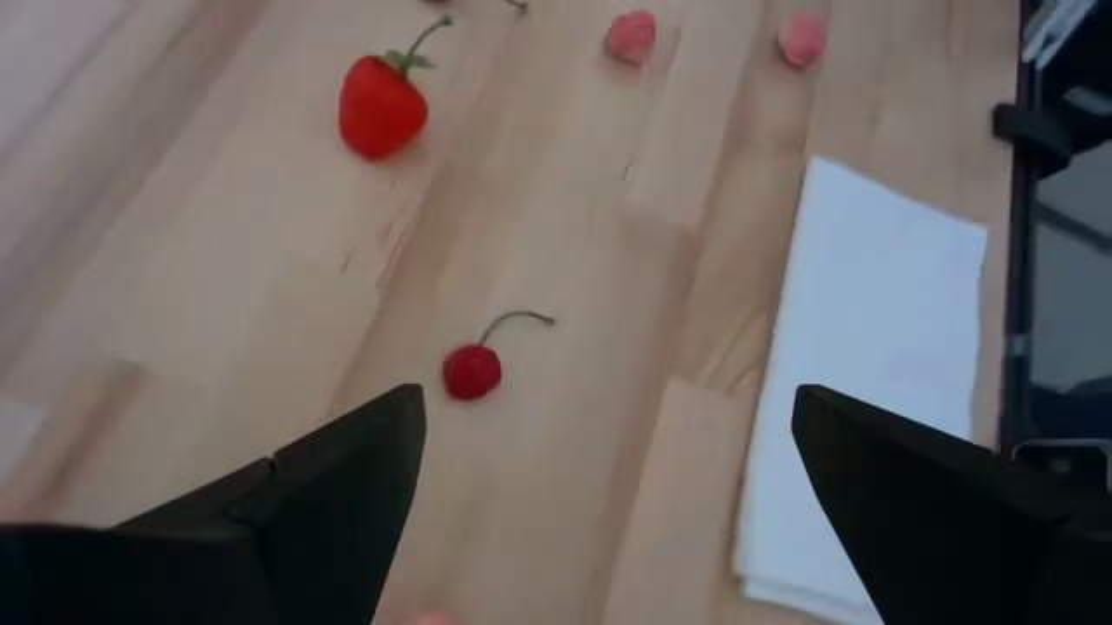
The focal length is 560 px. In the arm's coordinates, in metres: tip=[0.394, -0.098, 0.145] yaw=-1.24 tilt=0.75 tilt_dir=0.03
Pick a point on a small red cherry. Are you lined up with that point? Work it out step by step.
Small red cherry: at (469, 370)
Where the gripper would land if it went straight down: (493, 477)
Gap right in the image ~ -0.015 m
Gap up in the image ~ 0.043 m
Image right, in the arm's axes = (cos(yaw), sin(yaw)) = (cos(-1.24), sin(-1.24)) = (0.325, -0.946)
Image up, in the arm's axes = (-sin(yaw), cos(yaw)) = (0.946, 0.325)
Move = gap right * image right + gap up * image up = -0.015 * (0.325, -0.946) + 0.043 * (0.946, 0.325) = (0.036, 0.028) m
New position = tip + move = (0.394, -0.098) + (0.036, 0.028) = (0.430, -0.070) m
Distance to move = sqrt(0.036**2 + 0.028**2) = 0.046 m
Lined up (within 0.02 m)? 0.046 >= 0.02, so no
